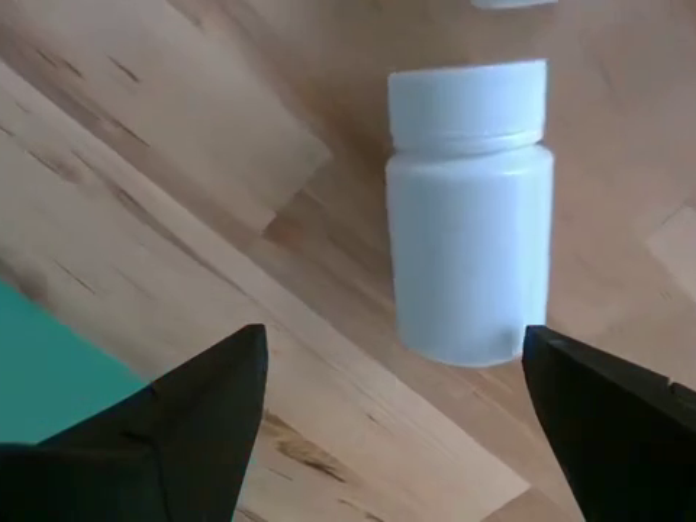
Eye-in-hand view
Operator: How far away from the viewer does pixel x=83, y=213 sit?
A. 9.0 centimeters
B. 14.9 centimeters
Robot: B
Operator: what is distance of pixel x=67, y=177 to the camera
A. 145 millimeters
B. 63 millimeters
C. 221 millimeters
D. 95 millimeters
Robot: A
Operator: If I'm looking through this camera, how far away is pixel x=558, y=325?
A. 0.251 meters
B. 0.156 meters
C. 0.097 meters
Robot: B
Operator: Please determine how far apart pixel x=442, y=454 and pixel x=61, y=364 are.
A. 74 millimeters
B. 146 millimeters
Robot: B
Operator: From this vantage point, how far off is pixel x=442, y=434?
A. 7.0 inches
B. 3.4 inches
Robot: A
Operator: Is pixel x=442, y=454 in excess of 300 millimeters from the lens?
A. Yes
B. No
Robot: B
